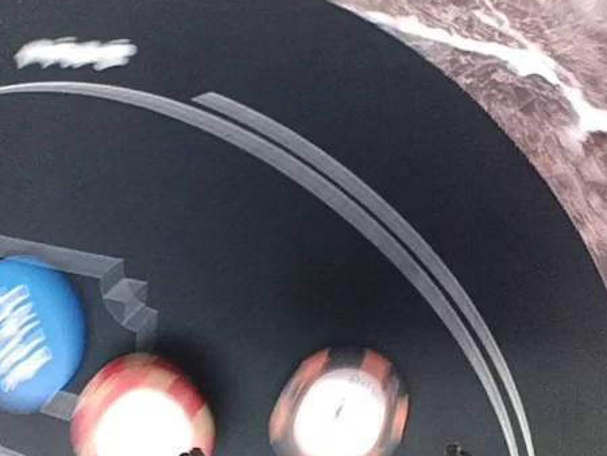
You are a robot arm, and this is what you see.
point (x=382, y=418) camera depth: 130mm
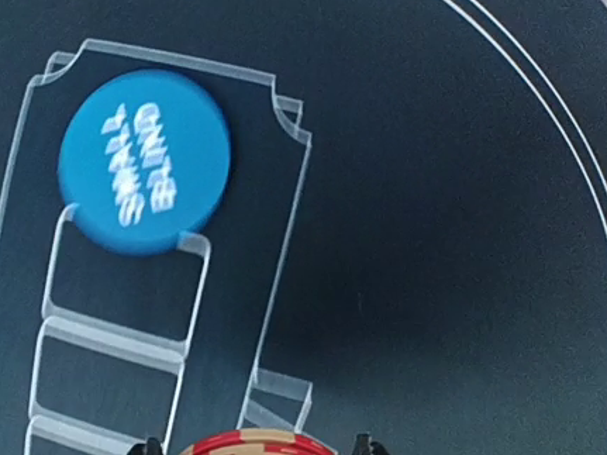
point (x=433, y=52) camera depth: 136mm
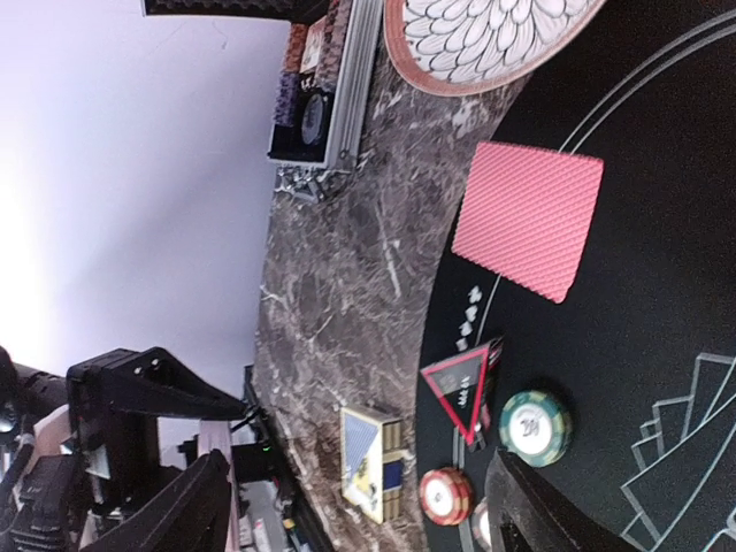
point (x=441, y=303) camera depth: 256mm
